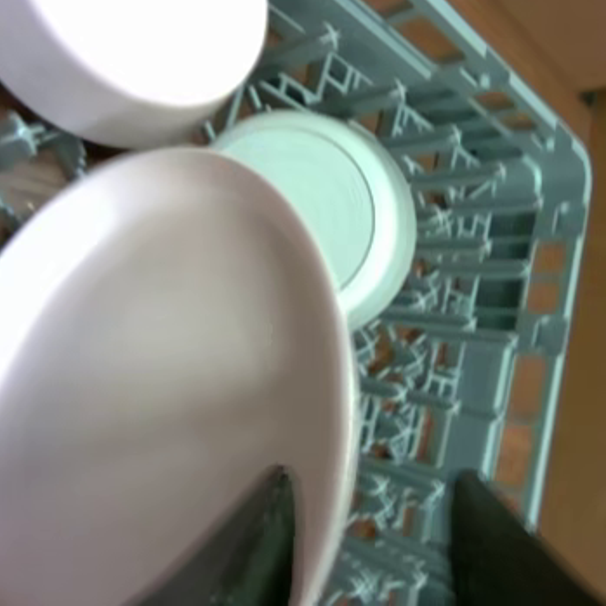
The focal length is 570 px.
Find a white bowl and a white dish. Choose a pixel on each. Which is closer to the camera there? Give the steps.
White bowl: at (122, 56), depth ≈ 19.9 cm
White dish: at (330, 169), depth ≈ 24.1 cm
Comparison: 19.9 < 24.1
Answer: white bowl
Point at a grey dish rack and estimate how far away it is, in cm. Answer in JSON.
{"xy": [466, 339], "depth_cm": 44.2}
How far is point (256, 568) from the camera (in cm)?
7.6
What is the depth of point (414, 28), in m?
0.337
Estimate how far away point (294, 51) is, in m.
0.286
